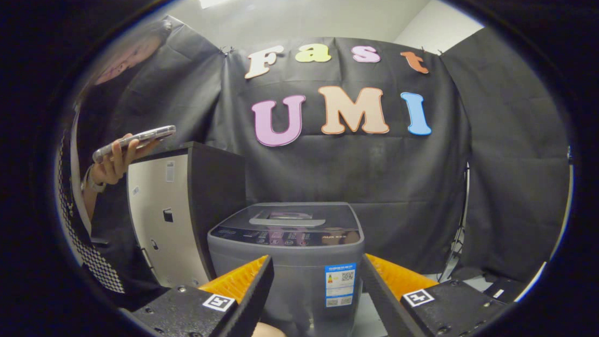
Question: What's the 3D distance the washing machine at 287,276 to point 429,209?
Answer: roughly 81.0 centimetres

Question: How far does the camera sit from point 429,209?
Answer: roughly 71.1 centimetres

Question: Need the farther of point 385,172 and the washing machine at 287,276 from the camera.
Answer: point 385,172

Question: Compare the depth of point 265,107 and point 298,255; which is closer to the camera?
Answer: point 298,255

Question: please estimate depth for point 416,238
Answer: roughly 71.7 centimetres

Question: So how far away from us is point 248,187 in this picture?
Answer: roughly 91.9 centimetres

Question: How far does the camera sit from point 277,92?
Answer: roughly 89.0 centimetres

